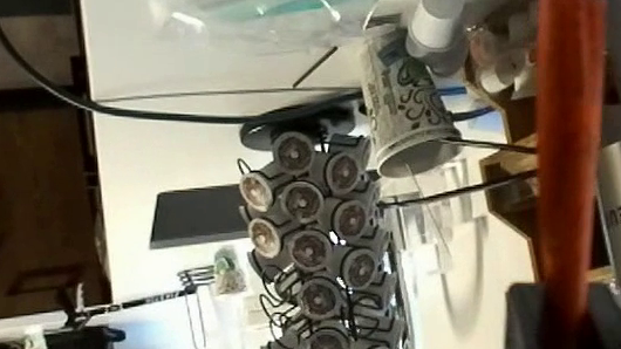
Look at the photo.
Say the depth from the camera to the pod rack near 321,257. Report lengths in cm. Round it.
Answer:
Approx. 100 centimetres.
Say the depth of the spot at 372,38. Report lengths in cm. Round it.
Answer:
Approx. 83 centimetres.
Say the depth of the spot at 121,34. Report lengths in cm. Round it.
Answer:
Approx. 77 centimetres.
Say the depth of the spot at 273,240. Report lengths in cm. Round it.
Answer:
Approx. 102 centimetres.
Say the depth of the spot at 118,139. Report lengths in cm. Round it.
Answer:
Approx. 107 centimetres.
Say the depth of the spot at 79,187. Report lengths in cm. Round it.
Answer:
Approx. 327 centimetres.
